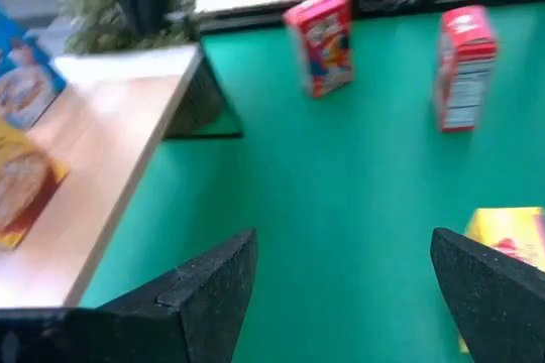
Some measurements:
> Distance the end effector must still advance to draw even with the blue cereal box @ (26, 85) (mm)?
Still 223 millimetres.
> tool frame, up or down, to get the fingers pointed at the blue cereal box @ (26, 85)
The gripper should go up.
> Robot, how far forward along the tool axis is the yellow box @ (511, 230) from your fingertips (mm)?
86 millimetres along the approach axis.
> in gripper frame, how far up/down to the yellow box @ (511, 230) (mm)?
You'd move 41 millimetres down.
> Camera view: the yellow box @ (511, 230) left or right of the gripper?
Right, as far as I can tell.
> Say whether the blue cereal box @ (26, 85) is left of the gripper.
Yep
